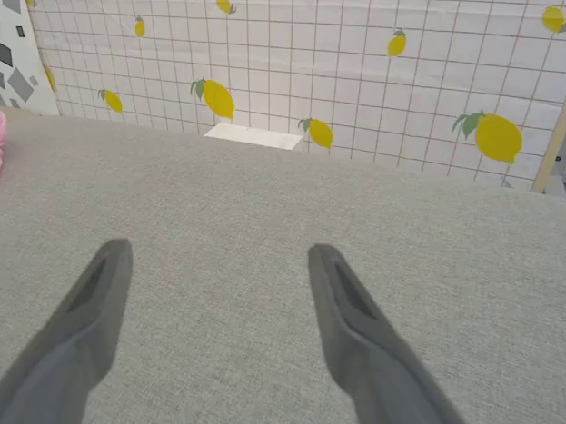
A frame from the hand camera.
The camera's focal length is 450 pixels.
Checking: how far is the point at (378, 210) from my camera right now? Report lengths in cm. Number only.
39.7
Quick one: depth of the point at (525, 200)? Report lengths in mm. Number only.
428
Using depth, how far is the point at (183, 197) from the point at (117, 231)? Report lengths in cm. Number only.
7.3
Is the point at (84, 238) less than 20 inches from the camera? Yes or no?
yes
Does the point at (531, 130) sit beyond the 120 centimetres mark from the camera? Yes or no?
no
